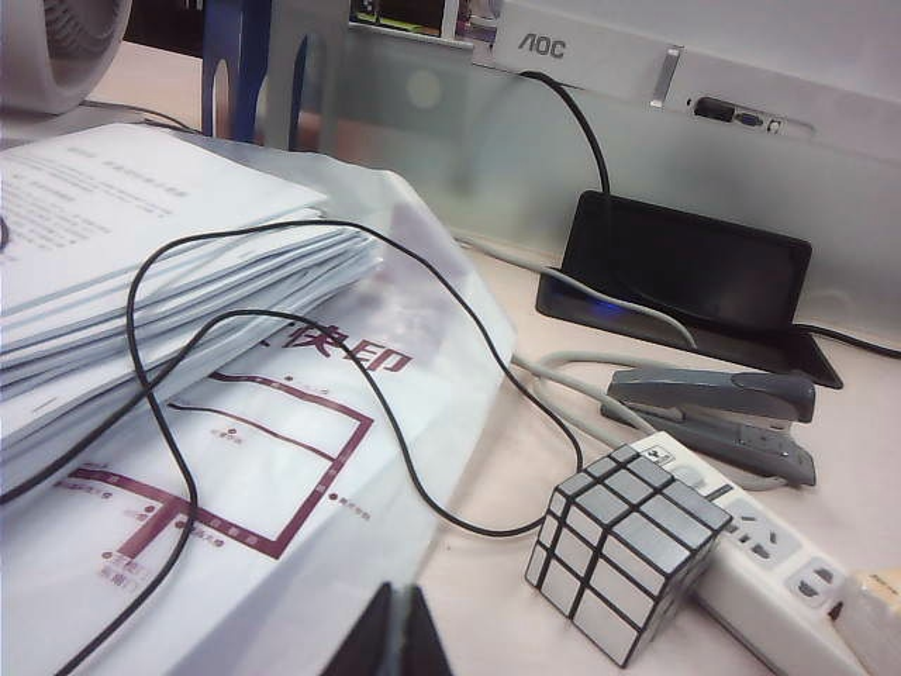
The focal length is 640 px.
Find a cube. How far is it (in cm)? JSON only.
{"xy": [627, 535], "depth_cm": 25.5}
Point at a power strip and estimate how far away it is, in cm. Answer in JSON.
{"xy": [770, 585], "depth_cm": 27.7}
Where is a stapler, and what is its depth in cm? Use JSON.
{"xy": [729, 416], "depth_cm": 40.4}
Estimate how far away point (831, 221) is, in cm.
61.7
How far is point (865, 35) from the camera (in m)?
0.662
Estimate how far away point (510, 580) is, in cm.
29.6
